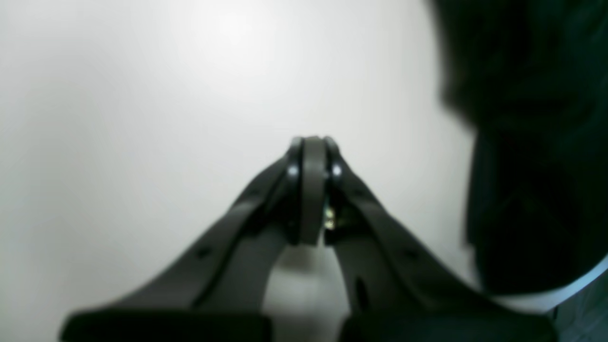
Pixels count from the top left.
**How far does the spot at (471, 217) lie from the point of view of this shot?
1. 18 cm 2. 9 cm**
1

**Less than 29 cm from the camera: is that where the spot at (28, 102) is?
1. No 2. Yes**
2

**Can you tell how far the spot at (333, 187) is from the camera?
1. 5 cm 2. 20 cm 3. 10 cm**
3

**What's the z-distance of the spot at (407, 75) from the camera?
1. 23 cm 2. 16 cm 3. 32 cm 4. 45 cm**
2

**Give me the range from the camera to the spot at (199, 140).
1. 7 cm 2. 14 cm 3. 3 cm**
2

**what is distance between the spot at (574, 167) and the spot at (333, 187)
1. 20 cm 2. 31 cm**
1

